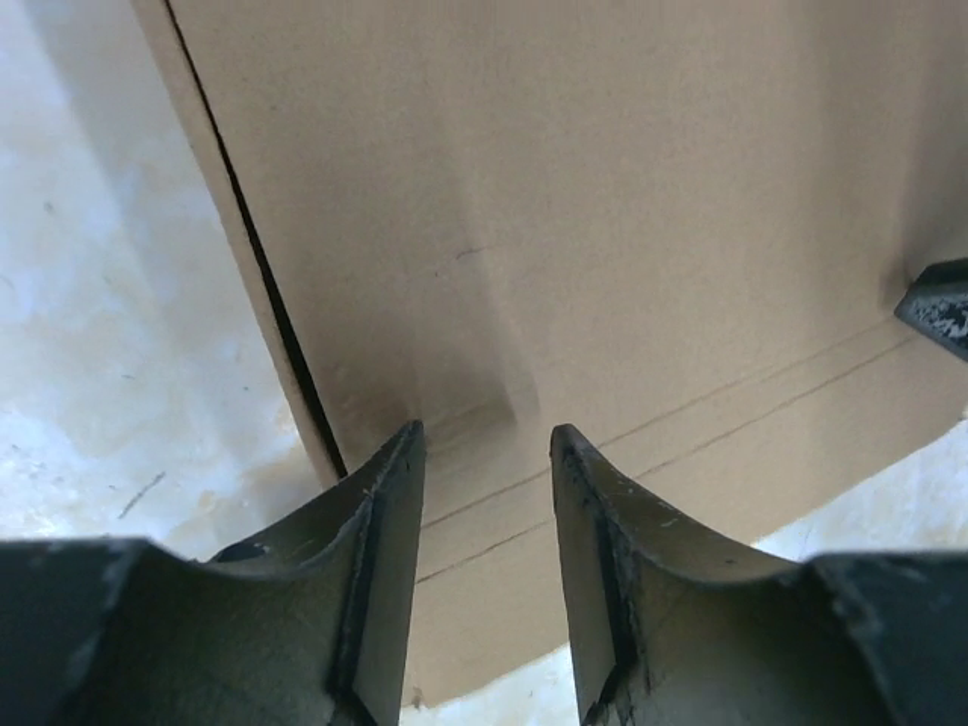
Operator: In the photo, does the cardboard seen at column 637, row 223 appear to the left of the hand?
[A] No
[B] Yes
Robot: [A] No
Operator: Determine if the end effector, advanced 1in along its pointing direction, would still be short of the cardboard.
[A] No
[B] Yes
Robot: [B] Yes
